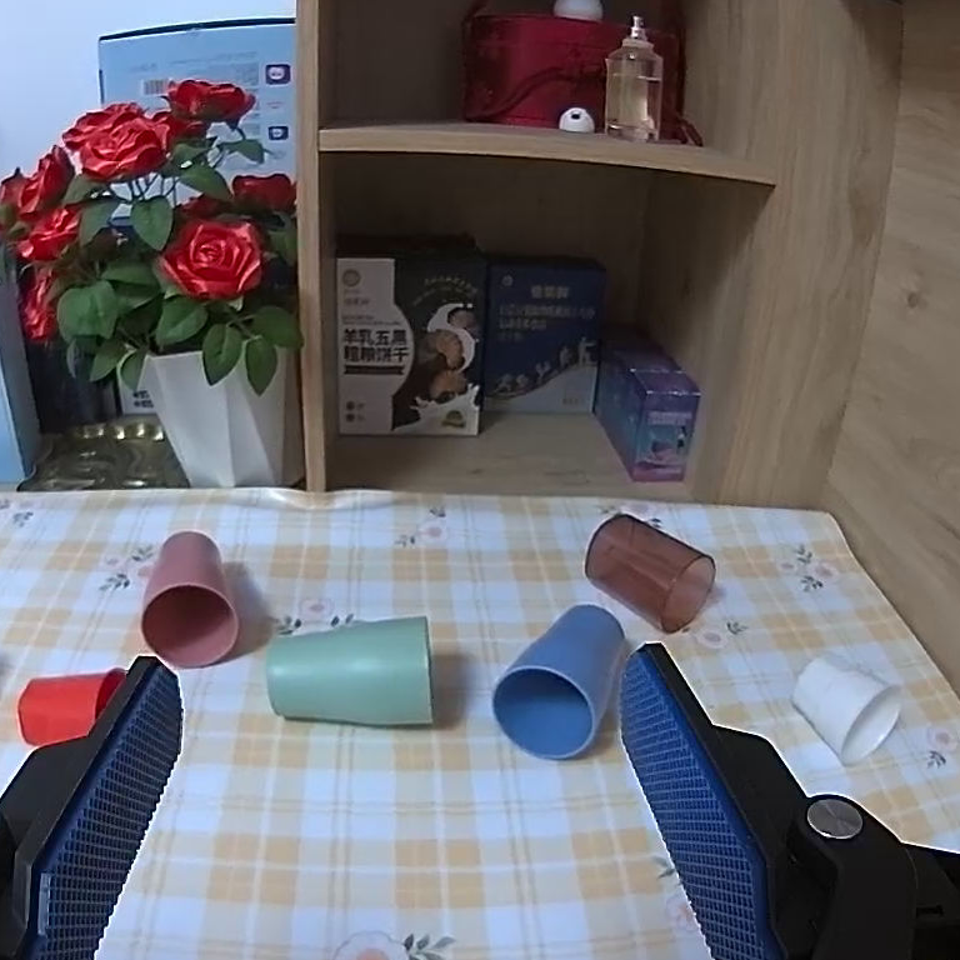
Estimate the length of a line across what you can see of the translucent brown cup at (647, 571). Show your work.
Physical size ≈ 6.6 cm
Edge pixels: (629, 608), (666, 534)
Size in pixels = √((666 - 629)² + (608 - 534)²) = 83 px
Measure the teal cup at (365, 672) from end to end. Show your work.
Physical size ≈ 10.4 cm
Edge pixels: (267, 676), (430, 670)
Size in pixels = √((430 - 267)² + (676 - 670)²) = 163 px
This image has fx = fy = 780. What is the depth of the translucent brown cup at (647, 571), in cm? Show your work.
Depth = focal length × physical size / size in pixels = 780 × 6.6 / 83 = 62.0 cm
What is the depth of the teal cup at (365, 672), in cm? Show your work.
Depth = focal length × physical size / size in pixels = 780 × 10.4 / 163 = 49.8 cm
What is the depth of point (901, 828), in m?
0.391
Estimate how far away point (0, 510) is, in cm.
72.4
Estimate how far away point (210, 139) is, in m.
0.600
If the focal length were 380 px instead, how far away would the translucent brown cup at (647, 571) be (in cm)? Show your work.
Depth = focal length × physical size / size in pixels = 380 × 6.6 / 83 = 30.2 cm
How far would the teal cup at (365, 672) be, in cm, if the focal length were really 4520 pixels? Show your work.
Depth = focal length × physical size / size in pixels = 4520 × 10.4 / 163 = 288.4 cm
